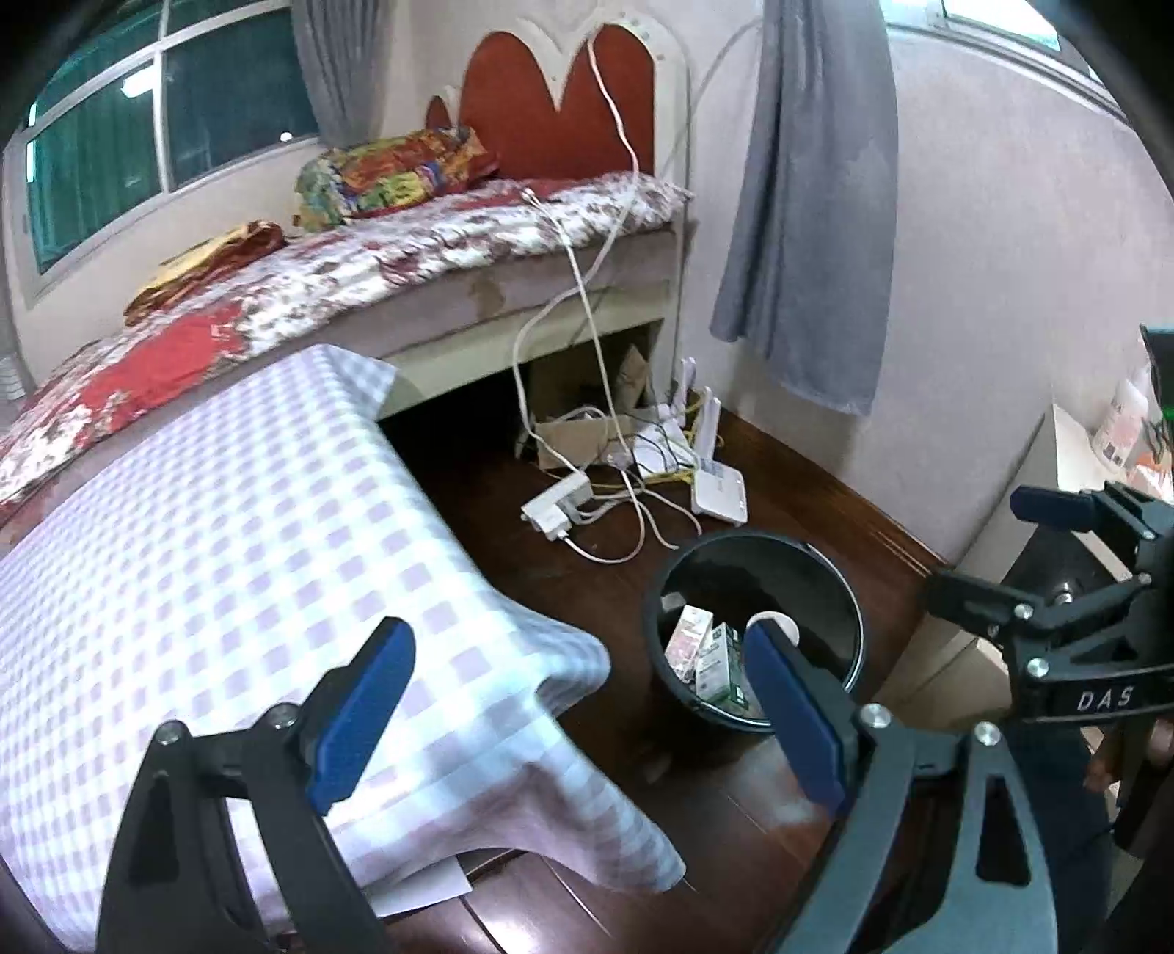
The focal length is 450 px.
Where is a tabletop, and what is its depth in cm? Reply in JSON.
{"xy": [219, 529], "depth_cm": 24.8}
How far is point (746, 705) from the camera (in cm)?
44.3
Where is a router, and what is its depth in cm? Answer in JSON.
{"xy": [719, 489], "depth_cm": 83.2}
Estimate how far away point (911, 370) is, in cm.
56.1
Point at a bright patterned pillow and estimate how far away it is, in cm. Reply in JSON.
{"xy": [388, 173], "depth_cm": 98.1}
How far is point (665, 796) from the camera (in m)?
0.482
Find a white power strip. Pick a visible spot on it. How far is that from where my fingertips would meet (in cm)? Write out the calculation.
Where the fingertips would meet: pixel (574, 617), depth ≈ 13.1 cm
White power strip: pixel (557, 503), depth ≈ 80.2 cm
Ahead = object depth - fingertip depth = 80.2 - 13.1 = 67.1 cm
Right of the fingertips ≈ -3.1 cm
Down from the fingertips ≈ -3.0 cm
Distance = sqrt(ahead^2 + right^2 + down^2) = sqrt(67.1^2 + (-3.1)^2 + (-3.0)^2) = 67.2 cm
